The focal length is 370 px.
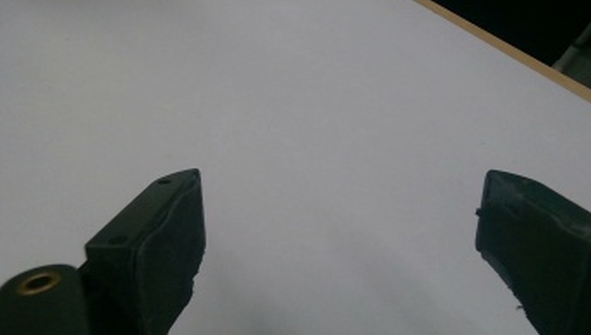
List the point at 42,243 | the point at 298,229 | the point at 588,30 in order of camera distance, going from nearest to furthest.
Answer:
the point at 42,243 → the point at 298,229 → the point at 588,30

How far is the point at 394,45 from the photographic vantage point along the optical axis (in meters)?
0.336

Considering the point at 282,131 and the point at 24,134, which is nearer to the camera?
the point at 24,134

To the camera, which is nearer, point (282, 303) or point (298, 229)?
point (282, 303)

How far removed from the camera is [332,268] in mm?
163

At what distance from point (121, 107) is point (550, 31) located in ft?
5.593

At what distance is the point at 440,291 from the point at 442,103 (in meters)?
0.162

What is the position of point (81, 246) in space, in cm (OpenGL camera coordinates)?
(-8.3, -3.1, -14.7)

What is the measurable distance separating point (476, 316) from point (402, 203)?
6.4 cm

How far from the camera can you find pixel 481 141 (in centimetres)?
25.7

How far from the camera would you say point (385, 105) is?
0.263 metres

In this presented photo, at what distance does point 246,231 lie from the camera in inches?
6.59

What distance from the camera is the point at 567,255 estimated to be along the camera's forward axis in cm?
6.6

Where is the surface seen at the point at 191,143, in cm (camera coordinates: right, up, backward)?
(-5.4, 1.3, -19.7)

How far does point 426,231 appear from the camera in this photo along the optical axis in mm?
190

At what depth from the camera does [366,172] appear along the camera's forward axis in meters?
0.211

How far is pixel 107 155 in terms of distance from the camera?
0.180m

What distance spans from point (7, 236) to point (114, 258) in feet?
0.371

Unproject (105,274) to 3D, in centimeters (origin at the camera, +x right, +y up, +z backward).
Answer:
(-3.2, -1.8, -6.3)

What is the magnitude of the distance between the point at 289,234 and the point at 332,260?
0.074ft

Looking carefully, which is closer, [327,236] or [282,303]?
[282,303]

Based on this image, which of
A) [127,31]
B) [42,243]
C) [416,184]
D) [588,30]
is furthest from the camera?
[588,30]

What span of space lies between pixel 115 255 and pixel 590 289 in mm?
81
